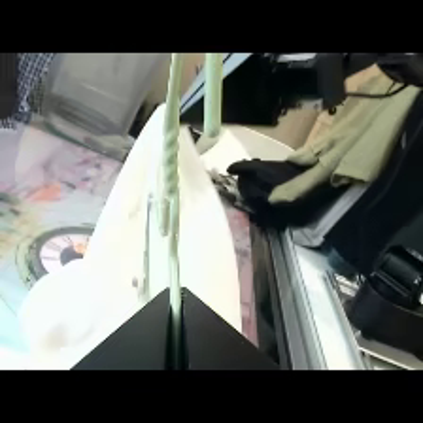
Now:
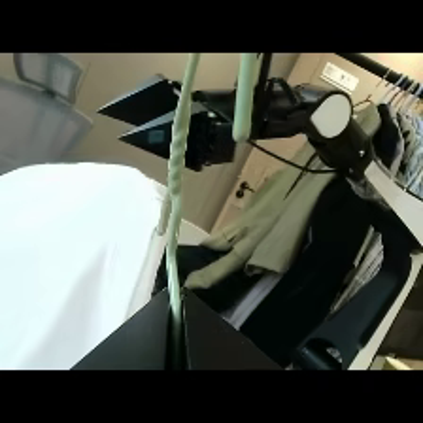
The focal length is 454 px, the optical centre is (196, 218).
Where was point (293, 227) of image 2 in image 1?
[383, 135]
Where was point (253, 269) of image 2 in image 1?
[340, 179]
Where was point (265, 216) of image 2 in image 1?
[354, 126]
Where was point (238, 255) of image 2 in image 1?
[325, 167]
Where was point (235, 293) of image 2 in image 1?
[320, 205]
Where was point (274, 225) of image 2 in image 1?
[363, 134]
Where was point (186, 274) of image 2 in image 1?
[270, 188]
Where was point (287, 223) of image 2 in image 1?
[377, 131]
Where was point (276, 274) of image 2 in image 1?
[364, 183]
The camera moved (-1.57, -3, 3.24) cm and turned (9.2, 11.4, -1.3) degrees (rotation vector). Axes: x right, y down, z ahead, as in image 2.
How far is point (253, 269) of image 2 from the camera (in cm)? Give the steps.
In image 1: (340, 179)
Lens distortion: small
Corrected for the turn = (340, 179) rotated by (-9.2, -11.4, 1.3) degrees = (245, 255)
Parallax in y = 255 - 269 = -14 px
Pixels from centre = 255 - 218 = 37 px
Depth = (focal length · move down - pixels from centre · move ahead) / parallax = (454 · (-3) - 37 · 3.24) / (-14) = (-1362 - 119.88) / (-14) = -1481.88 / (-14) = 105.8 cm
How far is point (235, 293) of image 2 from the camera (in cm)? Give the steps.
In image 1: (320, 205)
Lens distortion: small
Corrected for the turn = (320, 205) rotated by (-9.2, -11.4, 1.3) degrees = (227, 279)
Parallax in y = 279 - 293 = -14 px
Pixels from centre = 279 - 218 = 61 px
Depth = (focal length · move down - pixels from centre · move ahead) / parallax = (454 · (-3) - 61 · 3.24) / (-14) = (-1362 - 197.64) / (-14) = -1559.64 / (-14) = 111.4 cm
